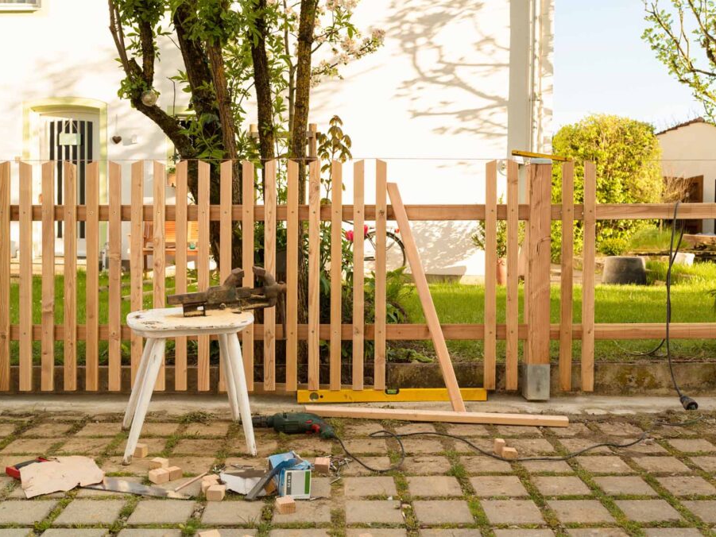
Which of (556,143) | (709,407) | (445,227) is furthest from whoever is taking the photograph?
(556,143)

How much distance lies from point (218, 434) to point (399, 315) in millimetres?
2024

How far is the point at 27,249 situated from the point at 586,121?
1176cm

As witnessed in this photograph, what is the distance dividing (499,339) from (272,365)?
1384mm

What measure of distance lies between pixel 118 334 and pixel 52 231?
0.74 m

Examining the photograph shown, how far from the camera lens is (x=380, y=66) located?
38.7 ft

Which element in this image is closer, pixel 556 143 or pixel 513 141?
pixel 513 141

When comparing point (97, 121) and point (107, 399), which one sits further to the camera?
point (97, 121)

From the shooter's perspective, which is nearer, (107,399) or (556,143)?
(107,399)

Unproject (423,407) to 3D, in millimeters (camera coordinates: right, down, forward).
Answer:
(385, 824, 5081)

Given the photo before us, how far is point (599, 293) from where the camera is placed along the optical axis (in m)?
8.93

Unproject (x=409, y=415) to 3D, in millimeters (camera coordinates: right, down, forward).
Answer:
(286, 816, 4760)

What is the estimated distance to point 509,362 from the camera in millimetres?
5181

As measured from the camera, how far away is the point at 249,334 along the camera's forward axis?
16.5ft

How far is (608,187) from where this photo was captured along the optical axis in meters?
14.1

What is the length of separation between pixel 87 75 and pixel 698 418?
9.87m

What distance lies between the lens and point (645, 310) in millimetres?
7539

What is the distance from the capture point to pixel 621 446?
429cm

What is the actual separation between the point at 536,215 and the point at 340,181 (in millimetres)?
1196

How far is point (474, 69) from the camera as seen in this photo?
11768 mm

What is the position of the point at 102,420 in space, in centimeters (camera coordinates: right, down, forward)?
(-142, 85, 477)

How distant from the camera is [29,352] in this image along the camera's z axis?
513cm

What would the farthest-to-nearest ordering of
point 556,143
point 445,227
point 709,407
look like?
1. point 556,143
2. point 445,227
3. point 709,407
